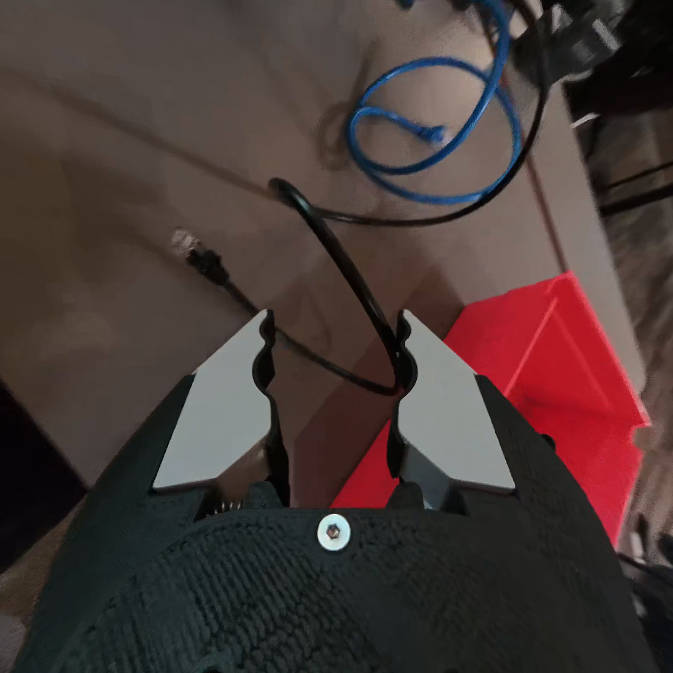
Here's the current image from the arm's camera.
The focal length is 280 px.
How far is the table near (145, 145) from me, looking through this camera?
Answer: roughly 189 millimeters
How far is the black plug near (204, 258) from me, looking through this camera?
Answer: roughly 197 millimeters
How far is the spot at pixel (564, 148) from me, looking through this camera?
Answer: roughly 452 millimeters
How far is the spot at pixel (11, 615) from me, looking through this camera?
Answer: roughly 532 millimeters
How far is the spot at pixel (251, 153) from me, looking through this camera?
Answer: roughly 221 millimeters
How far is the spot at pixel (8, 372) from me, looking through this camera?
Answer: roughly 155 millimeters
